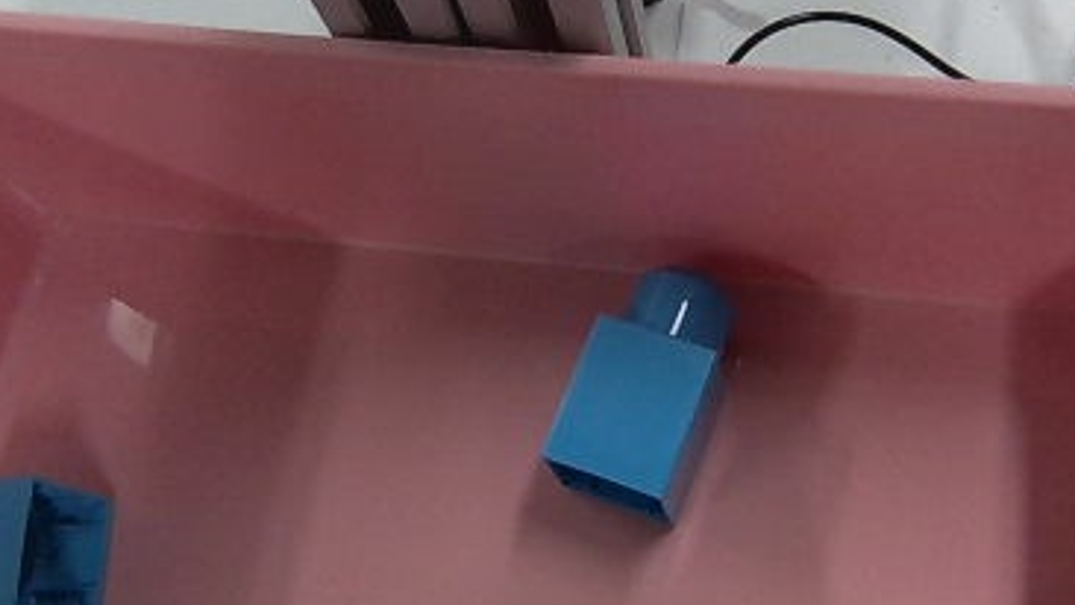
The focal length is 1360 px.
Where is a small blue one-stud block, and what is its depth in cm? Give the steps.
Pixel: (641, 392)
Opposite edges: (580, 363), (710, 408)
Size in pixels = √((710 − 580)² + (408 − 363)²) = 138 px
Physical size ≈ 3.3 cm
Depth = focal length × physical size / size in pixels = 1360 × 3.3 / 138 = 32.5 cm
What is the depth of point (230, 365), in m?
0.37
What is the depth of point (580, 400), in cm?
32.3
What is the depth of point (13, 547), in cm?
32.5
